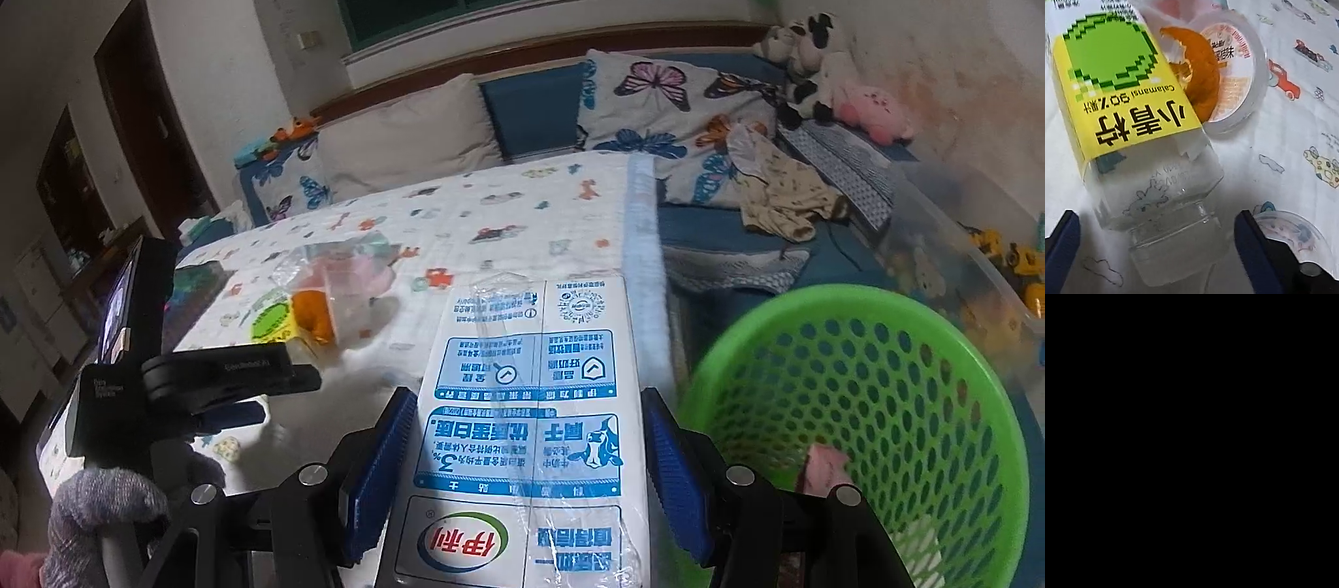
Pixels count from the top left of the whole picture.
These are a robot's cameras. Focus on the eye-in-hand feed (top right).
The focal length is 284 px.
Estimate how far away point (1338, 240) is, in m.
0.167
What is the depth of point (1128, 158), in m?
0.108
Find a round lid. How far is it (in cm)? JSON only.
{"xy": [1236, 70], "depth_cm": 13.9}
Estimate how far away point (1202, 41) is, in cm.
13.5
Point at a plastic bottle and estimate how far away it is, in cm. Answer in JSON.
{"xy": [1129, 106], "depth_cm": 11.2}
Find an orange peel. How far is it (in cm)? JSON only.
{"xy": [1197, 70], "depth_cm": 12.8}
